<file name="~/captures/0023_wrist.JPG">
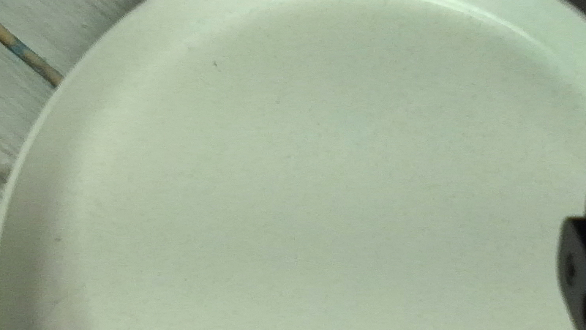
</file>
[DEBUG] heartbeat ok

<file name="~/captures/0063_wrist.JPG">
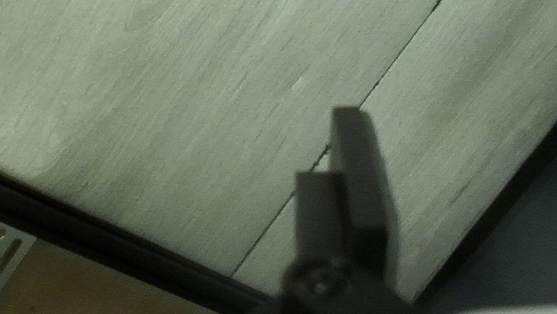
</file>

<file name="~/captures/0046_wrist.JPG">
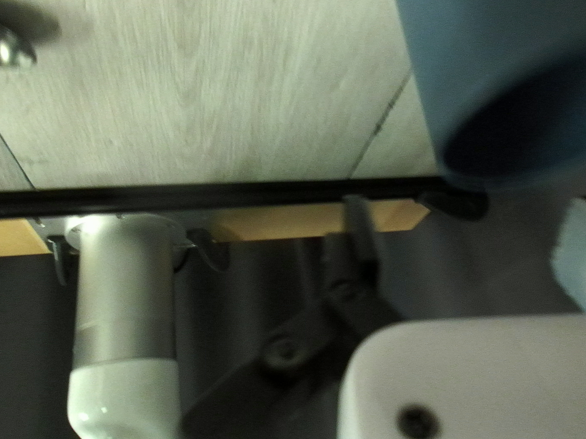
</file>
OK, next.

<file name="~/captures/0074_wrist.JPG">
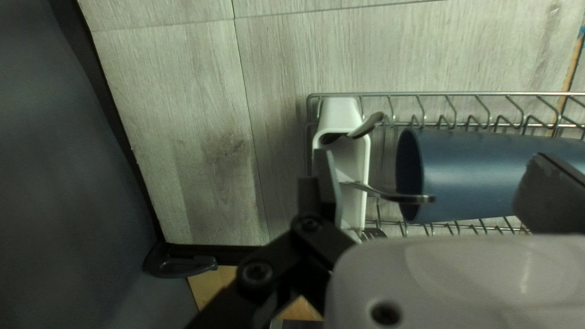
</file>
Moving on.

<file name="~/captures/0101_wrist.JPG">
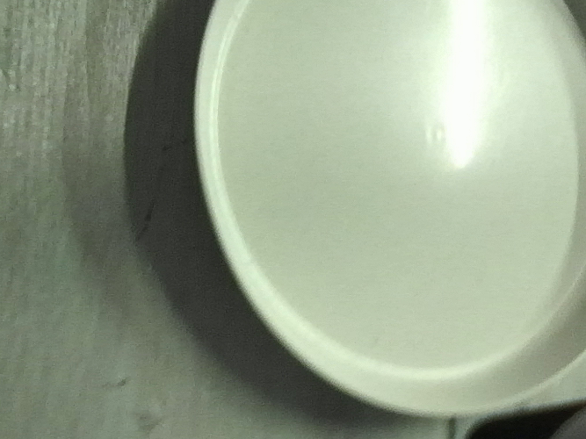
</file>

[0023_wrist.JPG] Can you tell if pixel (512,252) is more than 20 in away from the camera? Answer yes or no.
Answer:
No
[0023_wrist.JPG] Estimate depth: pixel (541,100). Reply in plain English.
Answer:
It's roughly 11.6 in from the lens.
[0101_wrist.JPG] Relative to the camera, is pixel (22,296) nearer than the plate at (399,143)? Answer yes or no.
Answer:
Yes
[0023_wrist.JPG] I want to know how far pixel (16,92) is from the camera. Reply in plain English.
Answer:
The depth is 12.4 in.
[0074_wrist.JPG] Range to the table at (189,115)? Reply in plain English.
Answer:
I'd estimate 15.3 in.
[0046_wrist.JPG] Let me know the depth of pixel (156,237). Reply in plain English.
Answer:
18.1 in from the camera.
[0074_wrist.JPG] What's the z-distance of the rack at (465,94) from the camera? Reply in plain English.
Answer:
That's 12.8 in.
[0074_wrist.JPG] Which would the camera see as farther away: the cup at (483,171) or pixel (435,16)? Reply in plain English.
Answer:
Pixel (435,16) is further.
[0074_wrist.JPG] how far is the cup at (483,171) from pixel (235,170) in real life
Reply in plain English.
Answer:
Looks like 10.6 in.
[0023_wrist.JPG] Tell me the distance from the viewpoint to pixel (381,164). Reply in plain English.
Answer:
The depth is 11.6 in.
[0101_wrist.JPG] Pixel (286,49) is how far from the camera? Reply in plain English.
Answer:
About 16.9 in.
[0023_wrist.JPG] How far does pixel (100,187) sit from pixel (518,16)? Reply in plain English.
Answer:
Best guess: 6.7 in.
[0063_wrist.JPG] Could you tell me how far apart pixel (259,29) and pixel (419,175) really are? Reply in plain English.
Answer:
About 7.2 in, straight-line.
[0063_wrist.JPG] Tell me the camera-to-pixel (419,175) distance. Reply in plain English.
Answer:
Roughly 22.9 in from the viewpoint.
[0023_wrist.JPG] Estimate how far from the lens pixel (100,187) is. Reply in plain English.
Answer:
The camera is 11.9 in from pixel (100,187).
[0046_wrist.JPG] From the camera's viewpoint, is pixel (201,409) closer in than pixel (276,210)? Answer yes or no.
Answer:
Yes
